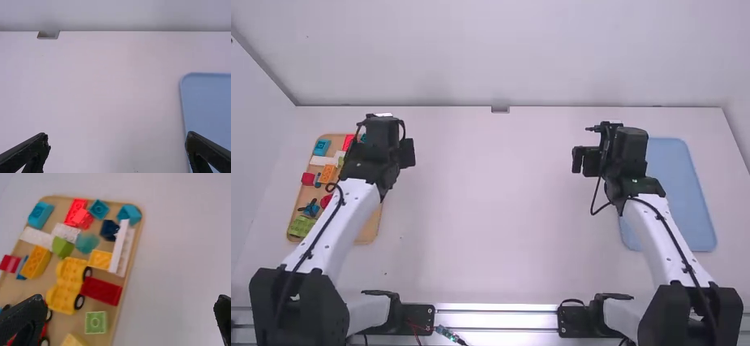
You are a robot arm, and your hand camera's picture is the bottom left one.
end effector lateral offset to the blocks at (101, 291): Left by 0.05 meters.
the blocks at (101, 291) along-axis distance ahead of gripper: 0.16 meters.
